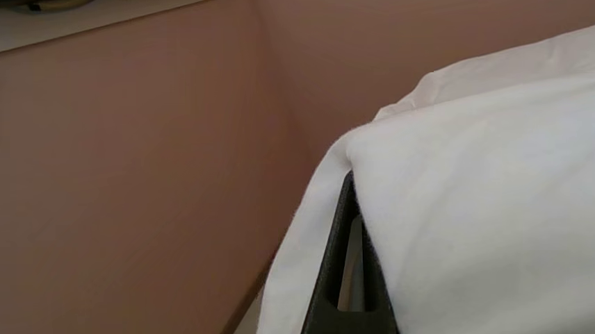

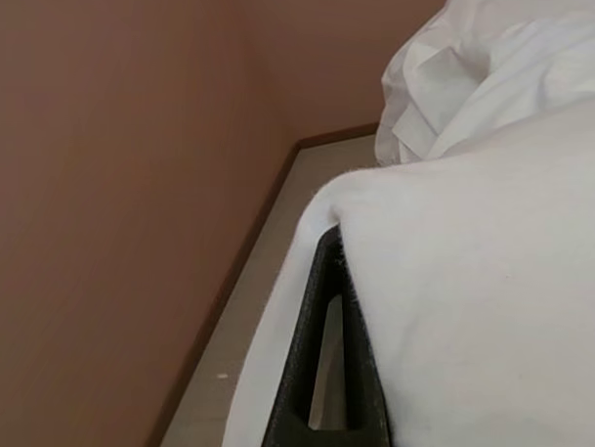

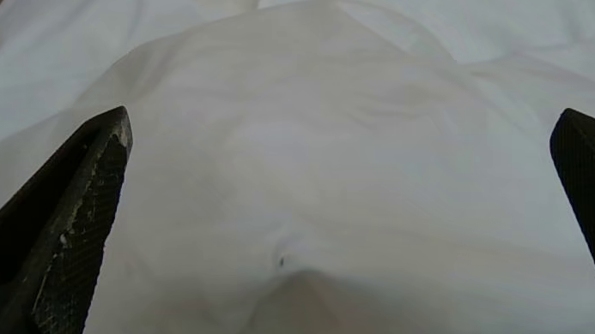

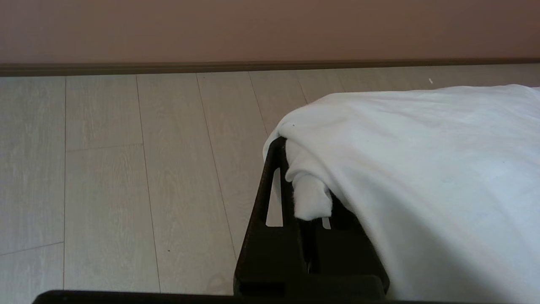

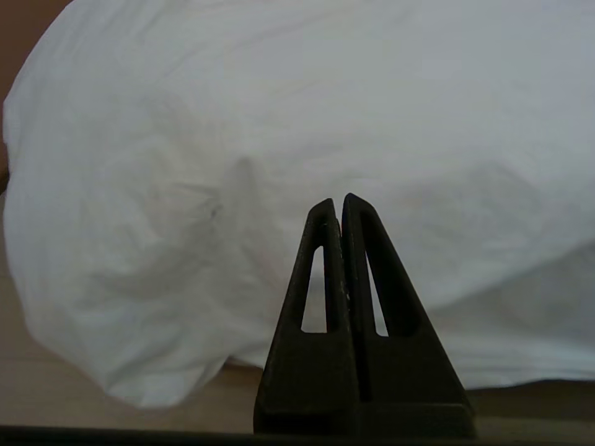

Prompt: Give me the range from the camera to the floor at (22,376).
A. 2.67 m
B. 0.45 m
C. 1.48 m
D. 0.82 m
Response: D

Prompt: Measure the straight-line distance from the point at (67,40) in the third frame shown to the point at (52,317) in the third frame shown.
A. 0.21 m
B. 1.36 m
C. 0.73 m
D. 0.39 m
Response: D

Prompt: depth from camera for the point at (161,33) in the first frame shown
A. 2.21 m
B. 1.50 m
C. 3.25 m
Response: B

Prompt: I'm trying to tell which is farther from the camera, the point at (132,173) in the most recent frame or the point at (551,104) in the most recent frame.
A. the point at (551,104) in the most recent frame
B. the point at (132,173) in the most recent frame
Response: B

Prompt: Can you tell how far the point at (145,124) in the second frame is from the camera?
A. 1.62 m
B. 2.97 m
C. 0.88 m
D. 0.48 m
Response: A

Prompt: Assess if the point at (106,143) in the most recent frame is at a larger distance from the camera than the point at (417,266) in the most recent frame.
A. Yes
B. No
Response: A

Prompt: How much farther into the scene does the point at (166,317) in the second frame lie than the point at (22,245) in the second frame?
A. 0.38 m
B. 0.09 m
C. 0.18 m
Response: A

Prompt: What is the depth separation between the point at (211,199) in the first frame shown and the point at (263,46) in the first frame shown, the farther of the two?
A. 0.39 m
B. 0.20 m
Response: A

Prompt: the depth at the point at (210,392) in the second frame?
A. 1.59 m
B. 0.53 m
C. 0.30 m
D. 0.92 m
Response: A

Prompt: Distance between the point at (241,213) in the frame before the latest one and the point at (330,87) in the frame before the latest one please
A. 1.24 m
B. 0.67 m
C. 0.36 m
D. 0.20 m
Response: B

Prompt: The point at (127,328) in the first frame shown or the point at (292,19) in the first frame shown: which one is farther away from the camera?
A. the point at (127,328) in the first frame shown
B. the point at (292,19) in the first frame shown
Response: B

